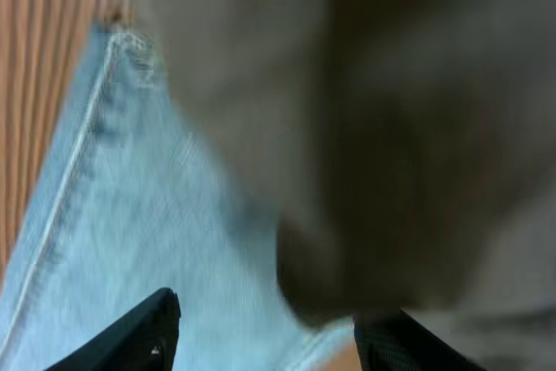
1. how far is the denim off the gripper centerline, left or right?
(a) left: 50 mm
(b) right: 50 mm
(a) left: 50 mm
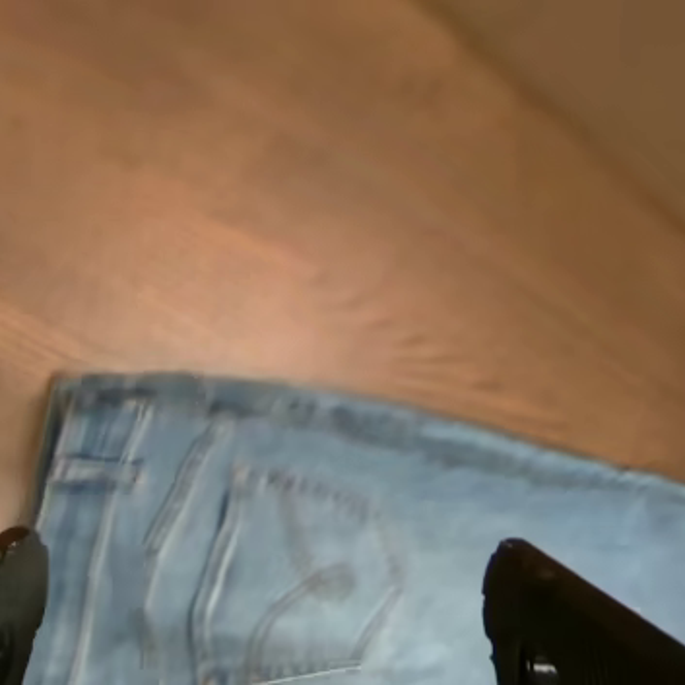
2. how far is the stitched pocket off the gripper centerline, left or right? Roughly is fine.
Right: 19 mm.
